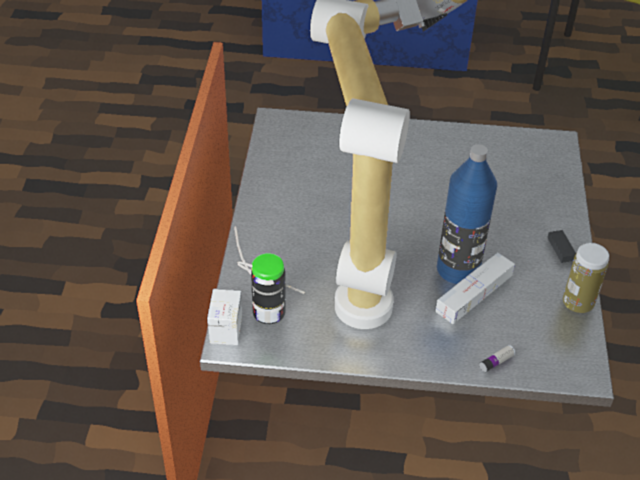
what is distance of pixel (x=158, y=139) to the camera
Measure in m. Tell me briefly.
Its depth is about 3.28 meters.
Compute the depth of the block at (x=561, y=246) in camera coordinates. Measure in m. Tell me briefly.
Its depth is about 2.02 meters.
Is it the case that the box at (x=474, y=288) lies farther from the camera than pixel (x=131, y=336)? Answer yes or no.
no
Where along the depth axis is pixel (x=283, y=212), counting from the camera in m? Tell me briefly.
2.10 meters or so.
